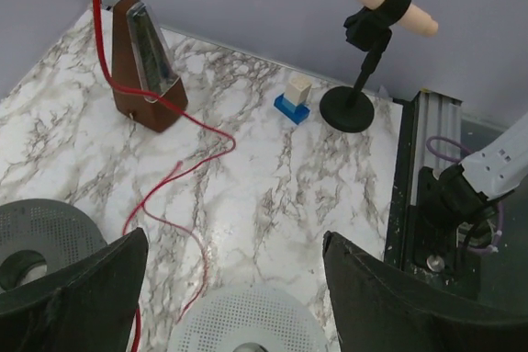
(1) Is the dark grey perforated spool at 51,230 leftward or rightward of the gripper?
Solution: Left.
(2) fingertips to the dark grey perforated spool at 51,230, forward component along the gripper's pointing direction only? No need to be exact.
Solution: Around 18 centimetres.
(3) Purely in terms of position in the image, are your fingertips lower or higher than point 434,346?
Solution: Higher.
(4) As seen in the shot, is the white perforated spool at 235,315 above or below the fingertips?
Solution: Below.
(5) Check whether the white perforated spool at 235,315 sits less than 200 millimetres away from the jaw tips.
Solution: No.
